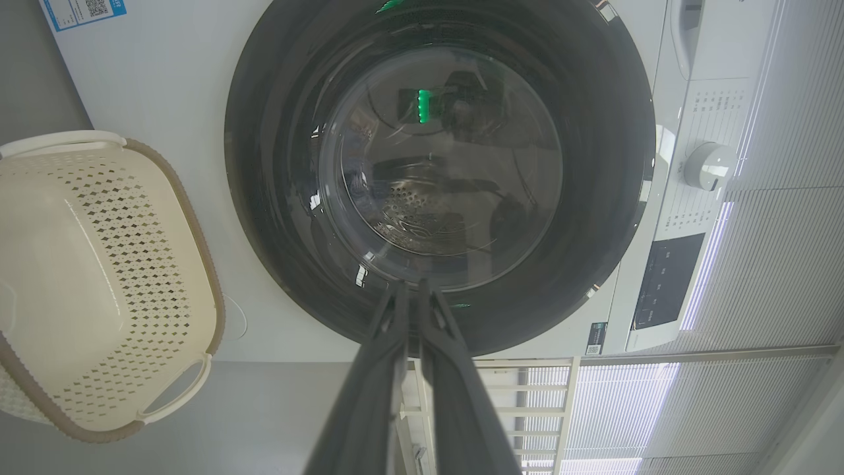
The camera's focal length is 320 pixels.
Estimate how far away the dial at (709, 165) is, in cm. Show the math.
Physical size ≈ 5.9 cm
Edge pixels: (702, 189), (716, 143)
Size in pixels = √((716 − 702)² + (189 − 143)²) = 48 px
Depth = focal length × physical size ÷ size in pixels = 320 × 5.9 ÷ 48 = 39.3 cm
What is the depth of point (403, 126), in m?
0.381
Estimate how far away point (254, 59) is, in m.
0.321
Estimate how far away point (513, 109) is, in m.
0.362
